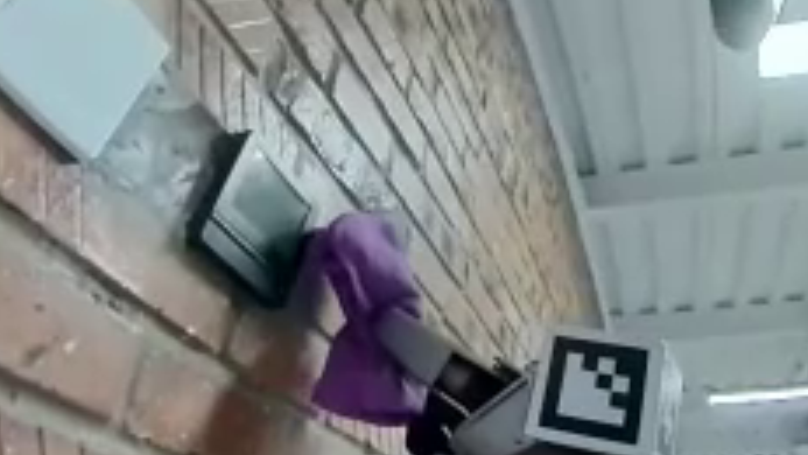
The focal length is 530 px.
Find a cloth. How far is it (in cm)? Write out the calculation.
Location: (355, 253)
Edge pixels: (360, 214), (371, 420)
Size in the image = √((371 − 360)² + (420 − 214)²) = 206 px
True size ≈ 13.9 cm
Distance from the camera = focal length × true size ÷ size in the image = 530 × 13.9 ÷ 206 = 35.8 cm
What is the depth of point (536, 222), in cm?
110.8
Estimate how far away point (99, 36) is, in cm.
25.2
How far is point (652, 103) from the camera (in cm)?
169.9
